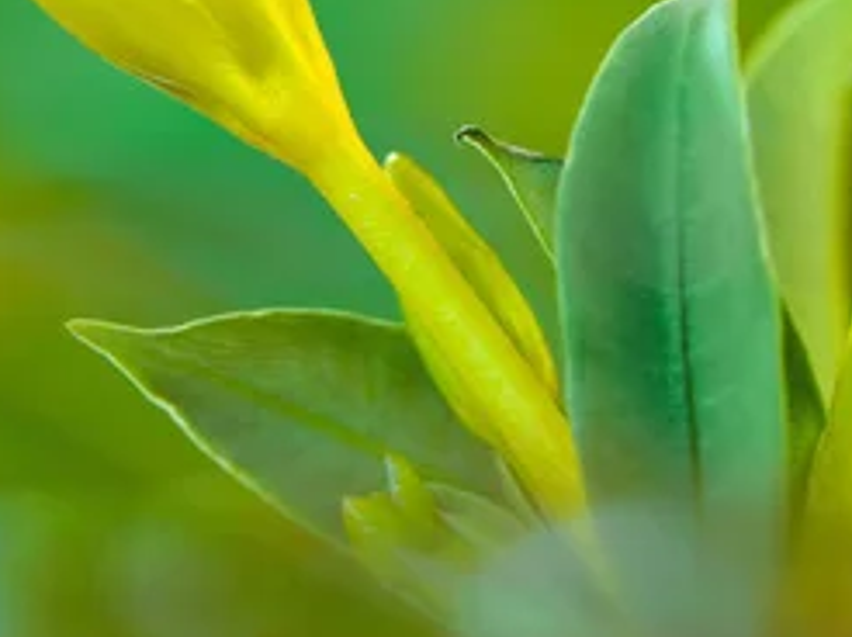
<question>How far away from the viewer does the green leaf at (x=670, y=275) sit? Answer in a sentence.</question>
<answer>From the lens, the green leaf at (x=670, y=275) is about 15.4 centimetres away.</answer>
